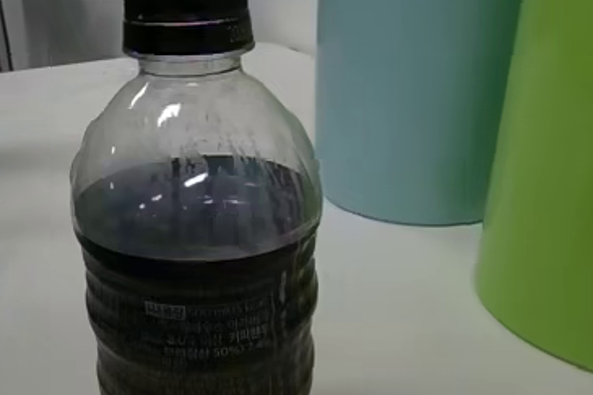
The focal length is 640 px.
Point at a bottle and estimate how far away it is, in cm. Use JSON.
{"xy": [195, 218], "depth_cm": 14.9}
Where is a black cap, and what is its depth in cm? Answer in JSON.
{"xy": [163, 0], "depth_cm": 14.0}
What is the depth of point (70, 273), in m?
0.378
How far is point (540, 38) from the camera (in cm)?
27.1
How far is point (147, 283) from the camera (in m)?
0.156
